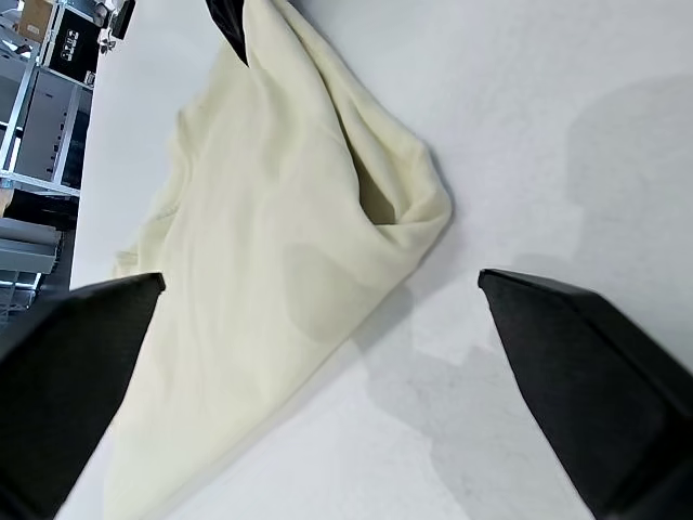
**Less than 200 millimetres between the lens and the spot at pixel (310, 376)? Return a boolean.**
True

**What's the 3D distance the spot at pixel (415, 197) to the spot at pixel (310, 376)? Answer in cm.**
8.9 centimetres

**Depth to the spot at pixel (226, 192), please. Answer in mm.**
221 millimetres

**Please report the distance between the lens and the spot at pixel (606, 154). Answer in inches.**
3.5 inches

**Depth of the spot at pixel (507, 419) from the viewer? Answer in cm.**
10.0 centimetres

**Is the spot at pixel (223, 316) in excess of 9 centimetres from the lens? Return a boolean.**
True

